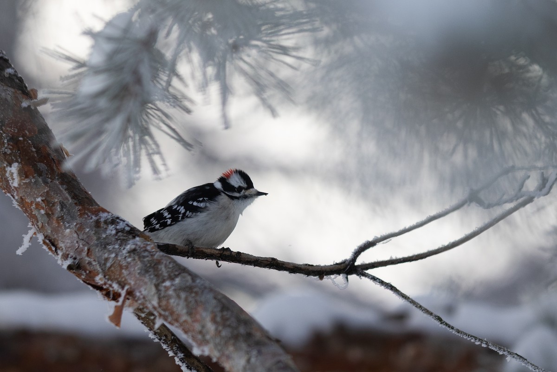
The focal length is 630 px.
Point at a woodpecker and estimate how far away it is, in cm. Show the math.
Location: (203, 212)
Endpoints: (152, 237), (253, 188)
Apparent size = sqrt((253 - 152)^2 + (237 - 188)^2) = 112 px
Actual size: about 12.0 cm
Depth = focal length * actual size / apparent size = 630 * 12.0 / 112 = 67.5 cm
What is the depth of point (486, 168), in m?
0.475
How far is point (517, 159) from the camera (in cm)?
46.7
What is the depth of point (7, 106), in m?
0.455
